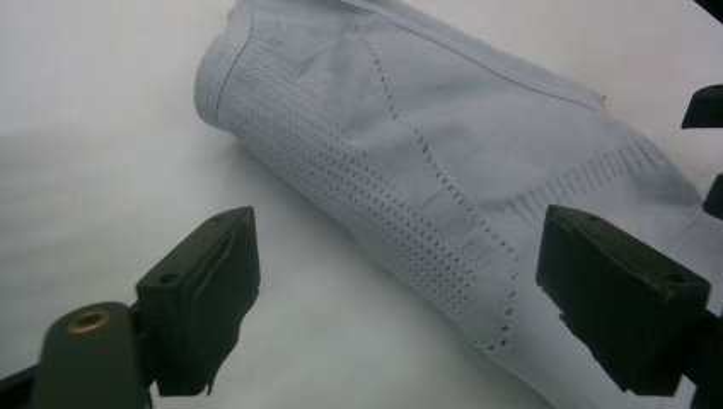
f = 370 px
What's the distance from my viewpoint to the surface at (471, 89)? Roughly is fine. 17 centimeters
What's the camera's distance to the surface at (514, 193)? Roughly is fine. 15 centimeters
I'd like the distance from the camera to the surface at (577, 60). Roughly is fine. 30 centimeters
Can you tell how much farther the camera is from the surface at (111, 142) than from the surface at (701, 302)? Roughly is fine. 12 centimeters
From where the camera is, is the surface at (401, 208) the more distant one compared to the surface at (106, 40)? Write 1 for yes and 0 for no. 0
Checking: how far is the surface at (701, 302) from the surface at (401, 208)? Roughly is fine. 10 centimeters
